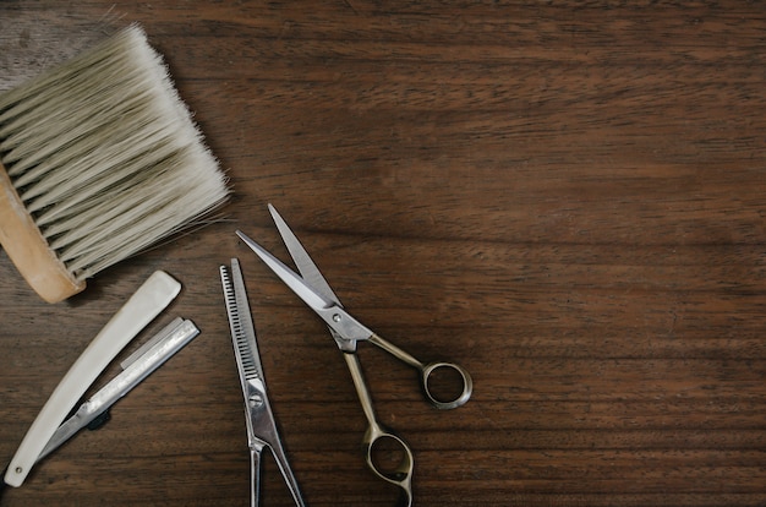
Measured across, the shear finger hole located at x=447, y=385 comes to 2.4 cm.
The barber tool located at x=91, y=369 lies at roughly 56.6 cm from the camera.
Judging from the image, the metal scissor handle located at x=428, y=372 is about 6.1 cm long.
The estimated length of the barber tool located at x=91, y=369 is 14.0 cm.
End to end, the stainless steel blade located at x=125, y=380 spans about 11.1 cm.
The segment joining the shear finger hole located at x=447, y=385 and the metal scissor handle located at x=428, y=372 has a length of 2.0 cm.
